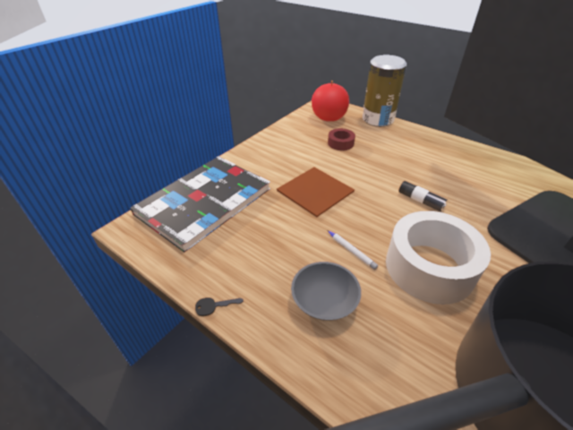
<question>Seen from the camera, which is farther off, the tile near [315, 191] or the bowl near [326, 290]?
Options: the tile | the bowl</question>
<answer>the tile</answer>
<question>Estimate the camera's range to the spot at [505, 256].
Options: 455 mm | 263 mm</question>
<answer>455 mm</answer>
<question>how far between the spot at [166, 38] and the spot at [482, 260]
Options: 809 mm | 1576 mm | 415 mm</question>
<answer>809 mm</answer>
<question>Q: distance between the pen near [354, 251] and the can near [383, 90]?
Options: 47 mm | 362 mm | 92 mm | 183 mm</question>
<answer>362 mm</answer>
